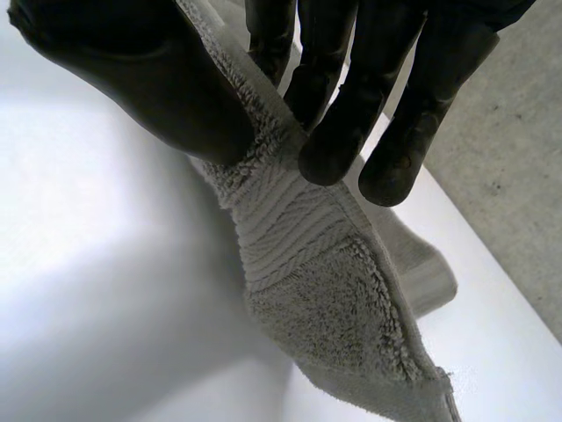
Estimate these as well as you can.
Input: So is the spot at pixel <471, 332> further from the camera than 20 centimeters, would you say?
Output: yes
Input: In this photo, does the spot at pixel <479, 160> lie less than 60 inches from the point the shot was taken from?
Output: yes
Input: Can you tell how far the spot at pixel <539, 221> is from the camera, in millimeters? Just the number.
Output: 561
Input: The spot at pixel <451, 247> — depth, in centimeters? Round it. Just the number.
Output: 54
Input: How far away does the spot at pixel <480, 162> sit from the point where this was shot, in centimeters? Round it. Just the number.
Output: 61
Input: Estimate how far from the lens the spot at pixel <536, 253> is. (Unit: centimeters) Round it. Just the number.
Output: 57
